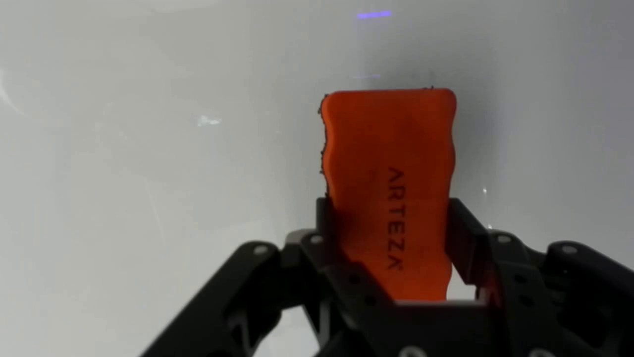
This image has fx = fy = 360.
**Question:** Report the depth value at the eraser at <389, 143>. I need it in metres. Answer in JSON.
**Answer:** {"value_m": 0.146}

**Question:** I'm trying to figure out if the spot at <301, 305> or the spot at <408, 164> is closer to the camera. Which? Answer in JSON.
**Answer:** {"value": "spot at <301, 305>"}

**Question:** I'd like the distance from the camera to the spot at <118, 78>. I need it in metres. Answer in JSON.
**Answer:** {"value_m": 0.183}

**Question:** Depth of the spot at <447, 115> from the viewer? I need it in metres. Answer in JSON.
**Answer:** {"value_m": 0.146}

**Question:** Would you say the spot at <31, 321> lies more than 0.1 m from where the camera is? Answer in JSON.
**Answer:** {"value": true}

**Question:** What's the distance from my viewpoint to the spot at <291, 246>? I need it in metres. Answer in JSON.
**Answer:** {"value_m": 0.127}

**Question:** Please report the distance between the lens and the spot at <486, 235>. I need it in metres. Answer in JSON.
**Answer:** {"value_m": 0.128}

